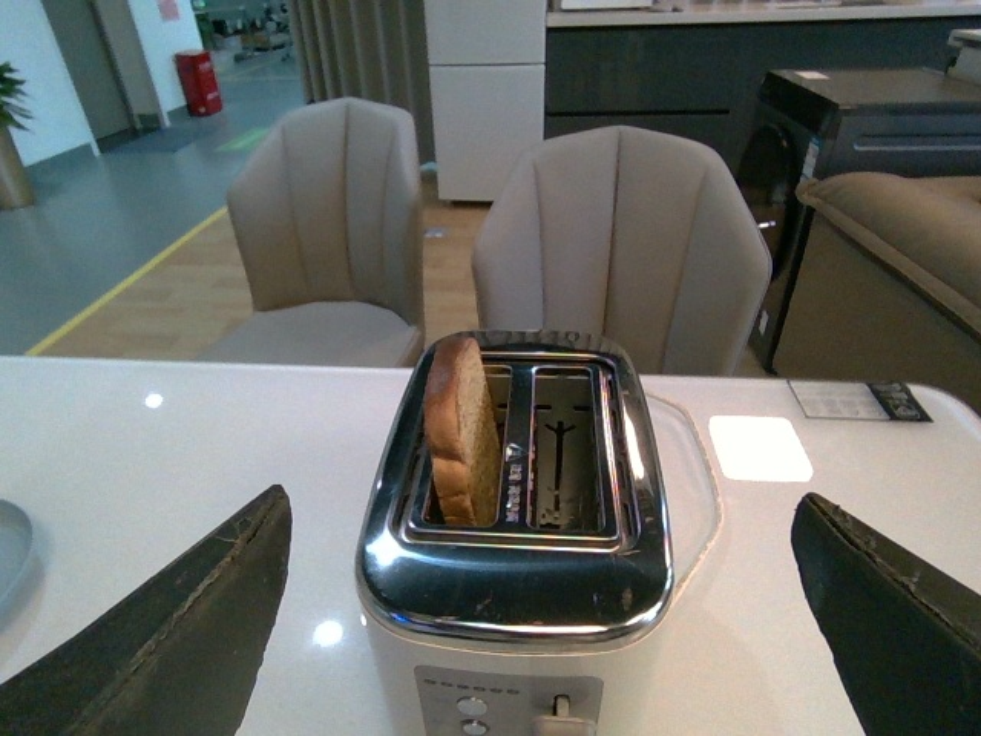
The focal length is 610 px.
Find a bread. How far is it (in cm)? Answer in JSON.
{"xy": [457, 410], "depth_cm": 33.1}
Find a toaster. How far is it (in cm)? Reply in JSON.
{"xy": [512, 624], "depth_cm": 25.9}
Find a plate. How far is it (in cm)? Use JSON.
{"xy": [16, 525], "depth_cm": 55.6}
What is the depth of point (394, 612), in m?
0.267
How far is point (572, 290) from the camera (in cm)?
110.8
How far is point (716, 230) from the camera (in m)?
1.016
